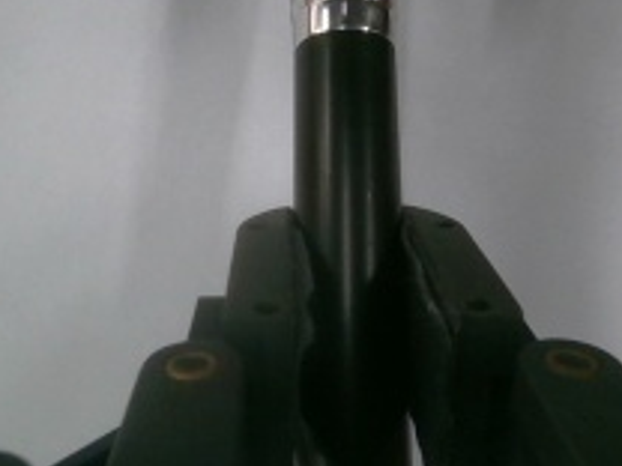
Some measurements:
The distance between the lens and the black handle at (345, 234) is 83 mm.
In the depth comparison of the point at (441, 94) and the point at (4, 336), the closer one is the point at (4, 336).
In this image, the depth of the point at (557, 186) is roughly 155 mm.
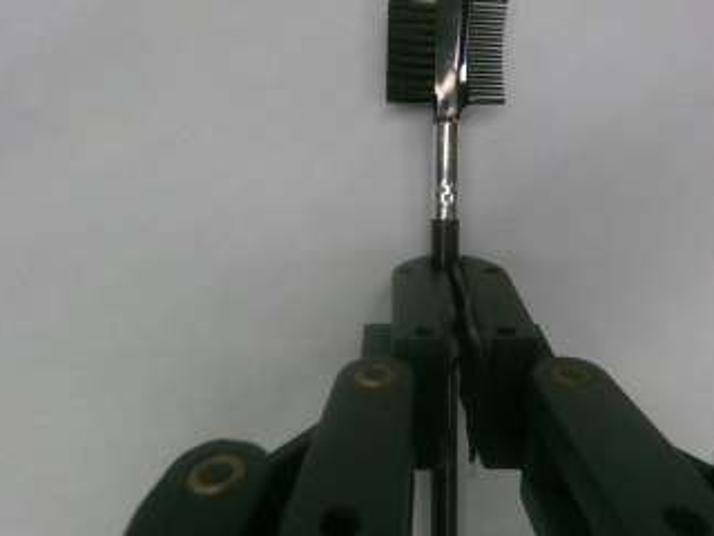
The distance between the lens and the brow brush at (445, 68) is 87 mm.
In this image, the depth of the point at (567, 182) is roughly 109 mm.
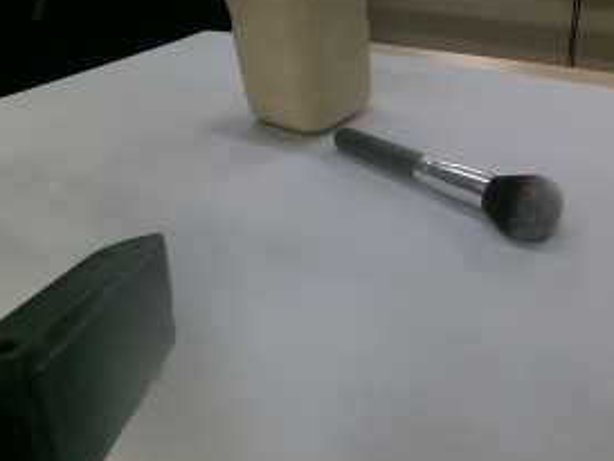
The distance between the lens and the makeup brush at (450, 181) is 269 mm.
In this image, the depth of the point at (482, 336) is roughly 195 mm.
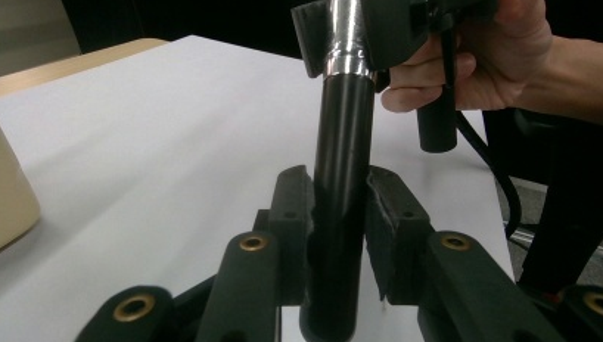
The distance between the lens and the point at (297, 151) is 315 mm.
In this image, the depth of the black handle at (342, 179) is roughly 87 mm.
